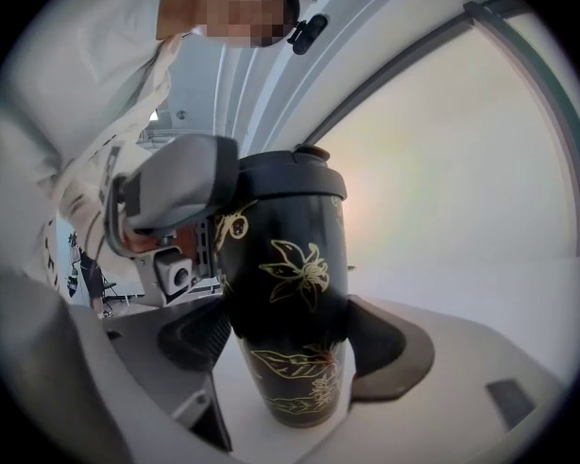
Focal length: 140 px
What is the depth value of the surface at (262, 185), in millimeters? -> About 65 millimeters.
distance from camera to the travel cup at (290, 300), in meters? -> About 0.069 meters.
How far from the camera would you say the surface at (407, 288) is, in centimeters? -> About 70.8 centimeters.
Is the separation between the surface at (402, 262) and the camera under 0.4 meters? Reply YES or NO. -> NO.
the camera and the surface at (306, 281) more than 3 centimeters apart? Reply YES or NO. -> YES.
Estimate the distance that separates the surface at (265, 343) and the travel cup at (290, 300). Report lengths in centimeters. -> About 3.5 centimeters.
